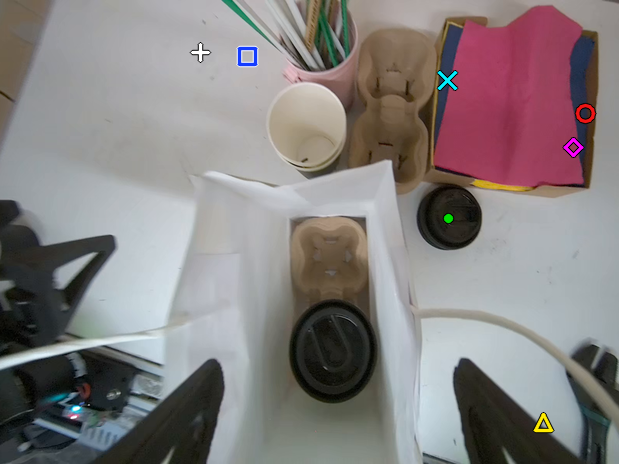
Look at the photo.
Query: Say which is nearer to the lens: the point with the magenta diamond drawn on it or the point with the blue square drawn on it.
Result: the point with the magenta diamond drawn on it
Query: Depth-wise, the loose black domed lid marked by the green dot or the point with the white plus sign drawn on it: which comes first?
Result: the loose black domed lid marked by the green dot
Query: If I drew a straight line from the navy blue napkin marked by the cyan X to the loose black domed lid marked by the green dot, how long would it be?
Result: about 0.179 m
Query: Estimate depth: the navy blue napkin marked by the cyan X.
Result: about 0.341 m
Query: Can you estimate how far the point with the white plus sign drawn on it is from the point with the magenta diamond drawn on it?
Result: about 0.577 m
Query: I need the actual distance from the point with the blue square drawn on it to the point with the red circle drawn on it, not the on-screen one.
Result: about 0.504 m
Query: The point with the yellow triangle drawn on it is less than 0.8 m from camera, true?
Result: yes
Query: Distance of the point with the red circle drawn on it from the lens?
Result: about 0.310 m
